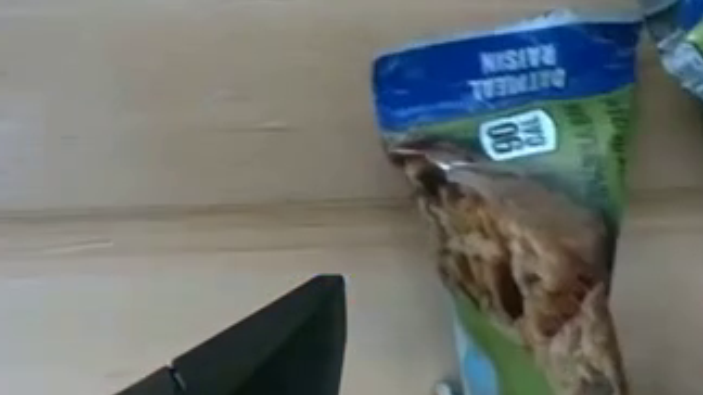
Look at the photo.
Estimate, in the real 3D scene, the distance from the surface at column 571, row 40 to the surface at column 580, row 68. Use mm. Leave out the unit.

4

Tell me how far into the scene the surface at column 571, row 40 sits, measured from the camera. Use mm. Leave out the unit.

97

Tell me the distance from the viewpoint to the surface at column 365, row 150. Use mm. Leave out the unit.

113

